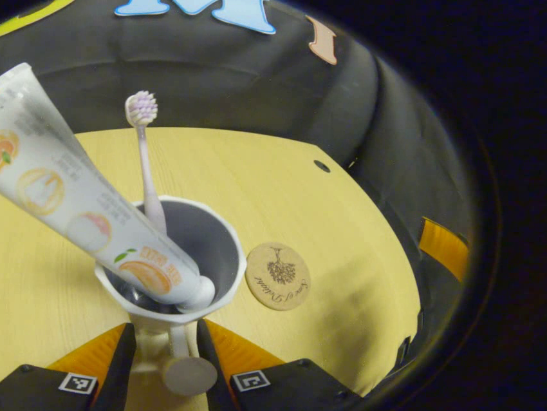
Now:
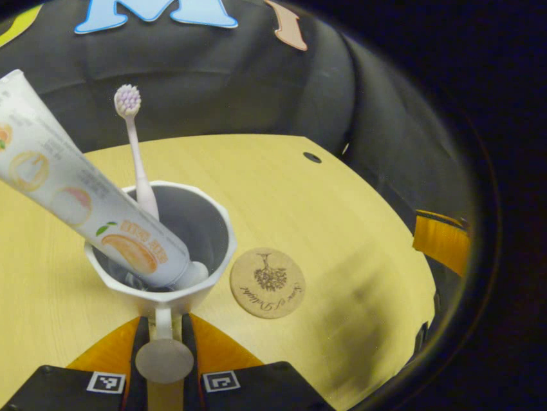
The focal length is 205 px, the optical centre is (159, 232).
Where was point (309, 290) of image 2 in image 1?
[314, 288]
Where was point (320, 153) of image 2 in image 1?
[330, 163]
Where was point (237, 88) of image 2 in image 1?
[262, 90]
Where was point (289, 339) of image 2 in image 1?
[294, 332]
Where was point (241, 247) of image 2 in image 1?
[256, 240]
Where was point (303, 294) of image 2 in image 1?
[308, 291]
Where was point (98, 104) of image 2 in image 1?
[123, 85]
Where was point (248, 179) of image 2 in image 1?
[263, 177]
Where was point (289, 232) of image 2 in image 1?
[299, 232]
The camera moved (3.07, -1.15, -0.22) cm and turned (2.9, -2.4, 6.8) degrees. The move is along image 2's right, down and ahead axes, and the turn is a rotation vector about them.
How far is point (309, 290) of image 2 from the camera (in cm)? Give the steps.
In image 1: (314, 288)
Lens distortion: too large to triangulate
Estimated depth ≈ 17.0 cm
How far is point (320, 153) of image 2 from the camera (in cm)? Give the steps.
In image 1: (330, 163)
Lens distortion: too large to triangulate
Estimated depth ≈ 38.9 cm
